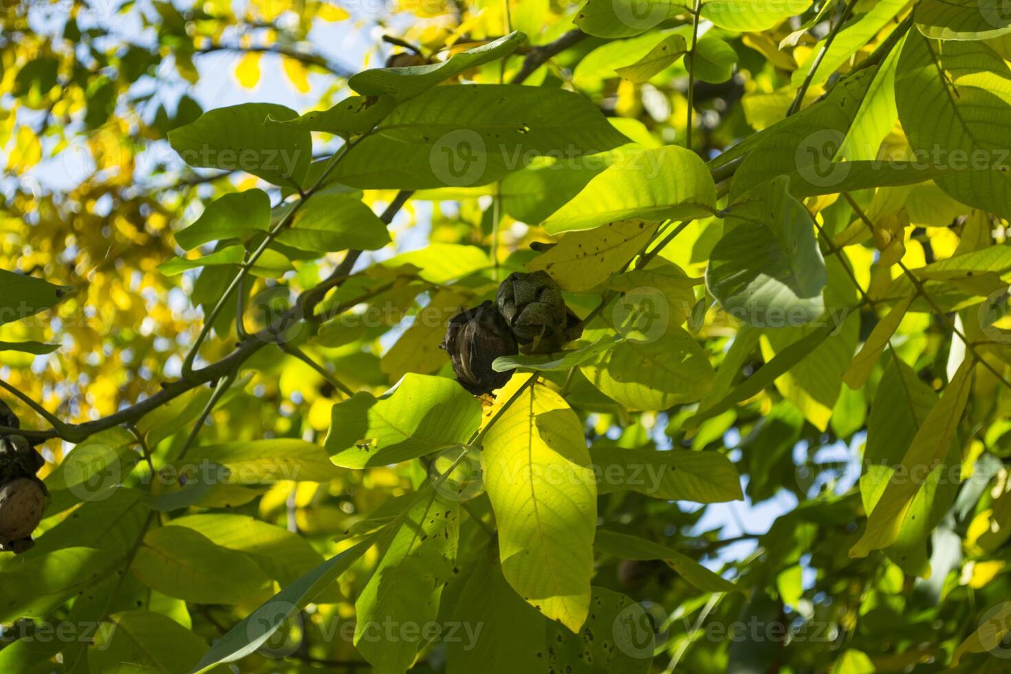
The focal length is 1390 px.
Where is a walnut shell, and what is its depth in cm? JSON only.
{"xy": [479, 348], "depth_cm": 65.2}
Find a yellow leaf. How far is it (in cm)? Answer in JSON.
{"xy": [542, 501], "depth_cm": 62.5}
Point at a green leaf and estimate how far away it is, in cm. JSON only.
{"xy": [474, 137], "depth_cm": 70.5}
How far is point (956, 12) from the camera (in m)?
0.639
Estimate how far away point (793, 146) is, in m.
0.630
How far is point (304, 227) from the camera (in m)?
0.830
